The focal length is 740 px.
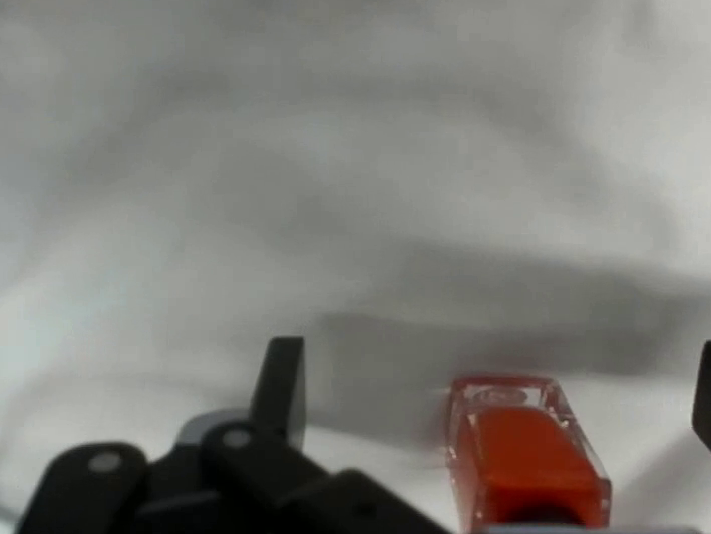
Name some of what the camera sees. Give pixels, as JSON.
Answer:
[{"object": "clear-glass red nail polish bottle", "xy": [535, 463]}]

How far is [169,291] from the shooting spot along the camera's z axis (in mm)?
171

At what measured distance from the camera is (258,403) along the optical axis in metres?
0.129

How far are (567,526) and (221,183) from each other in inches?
3.96

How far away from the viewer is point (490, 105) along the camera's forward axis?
0.517 ft

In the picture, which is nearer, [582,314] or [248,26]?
[248,26]

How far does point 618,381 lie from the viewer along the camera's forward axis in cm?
18.0

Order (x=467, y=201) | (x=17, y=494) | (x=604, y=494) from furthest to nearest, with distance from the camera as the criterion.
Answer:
(x=17, y=494) > (x=467, y=201) > (x=604, y=494)

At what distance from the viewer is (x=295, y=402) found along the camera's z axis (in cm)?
13.6

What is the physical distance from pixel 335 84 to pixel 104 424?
0.100m

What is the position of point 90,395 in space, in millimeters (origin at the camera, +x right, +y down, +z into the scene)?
(-64, 31, 180)

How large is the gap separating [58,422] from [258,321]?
0.186 ft

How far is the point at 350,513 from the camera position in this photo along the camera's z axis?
0.296 ft

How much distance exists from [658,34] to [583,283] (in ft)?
0.186

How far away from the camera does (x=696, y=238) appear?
0.551ft

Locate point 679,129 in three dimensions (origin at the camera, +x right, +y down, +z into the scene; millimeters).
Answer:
(71, -30, 160)

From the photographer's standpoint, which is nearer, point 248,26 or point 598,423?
point 248,26

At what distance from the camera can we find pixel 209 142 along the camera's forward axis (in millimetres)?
159
